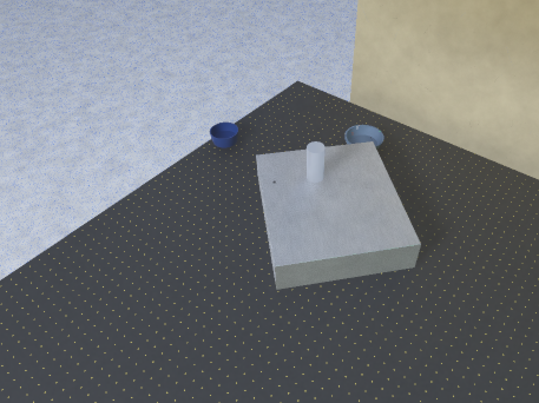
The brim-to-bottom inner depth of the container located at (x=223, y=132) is 1.6 cm.
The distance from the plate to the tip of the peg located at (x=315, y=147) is 5.5 cm.
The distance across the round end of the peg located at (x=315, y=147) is 2.5 cm.
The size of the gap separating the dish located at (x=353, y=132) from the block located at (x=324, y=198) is 2.0 cm.
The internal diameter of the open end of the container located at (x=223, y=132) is 4.6 cm.
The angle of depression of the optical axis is 46°.
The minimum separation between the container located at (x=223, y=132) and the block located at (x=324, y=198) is 9.4 cm.
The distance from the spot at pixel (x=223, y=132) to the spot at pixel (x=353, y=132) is 22.9 cm.
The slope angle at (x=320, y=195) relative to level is 0°.
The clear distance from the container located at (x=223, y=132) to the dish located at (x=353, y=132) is 18.3 cm.
